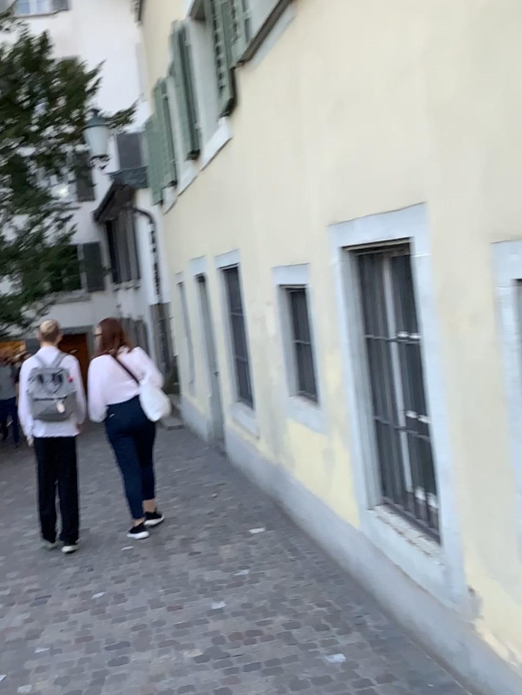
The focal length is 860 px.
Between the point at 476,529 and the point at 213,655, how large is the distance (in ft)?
4.91

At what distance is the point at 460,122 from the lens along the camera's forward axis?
285 cm

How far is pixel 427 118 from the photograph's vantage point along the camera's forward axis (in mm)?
3099

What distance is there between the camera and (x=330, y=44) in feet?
13.6

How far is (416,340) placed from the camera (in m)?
3.75

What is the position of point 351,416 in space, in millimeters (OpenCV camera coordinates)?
(471, 365, 4548)

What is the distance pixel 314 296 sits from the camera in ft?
16.4

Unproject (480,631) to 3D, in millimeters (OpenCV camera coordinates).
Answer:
(796, 1031, 3176)

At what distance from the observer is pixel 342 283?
450cm

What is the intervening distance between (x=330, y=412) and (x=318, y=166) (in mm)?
1383

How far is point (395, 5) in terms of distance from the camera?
10.8 feet

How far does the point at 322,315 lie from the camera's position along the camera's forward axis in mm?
4879

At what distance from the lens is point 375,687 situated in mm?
3425

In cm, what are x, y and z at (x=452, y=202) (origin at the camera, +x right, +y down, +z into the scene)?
(65, -49, 297)
